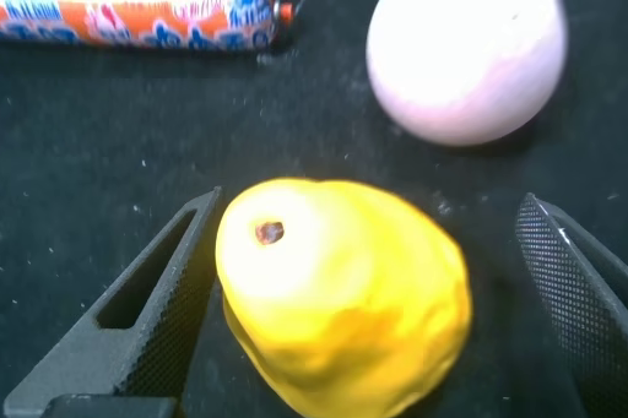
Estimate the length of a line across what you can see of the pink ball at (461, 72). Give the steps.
Physical span ~ 6.4 cm
Edge pixels: (369, 72), (561, 72)
Span in pixels = 561 - 369 = 192 px
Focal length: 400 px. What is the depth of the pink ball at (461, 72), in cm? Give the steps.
Distance from the camera = focal length * physical span / span in pixels = 400 * 6.4 / 192 = 13.3 cm
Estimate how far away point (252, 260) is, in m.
0.071
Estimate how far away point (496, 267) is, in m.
0.148
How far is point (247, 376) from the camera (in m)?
0.141
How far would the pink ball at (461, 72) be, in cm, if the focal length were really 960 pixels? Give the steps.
Distance from the camera = focal length * physical span / span in pixels = 960 * 6.4 / 192 = 32.0 cm
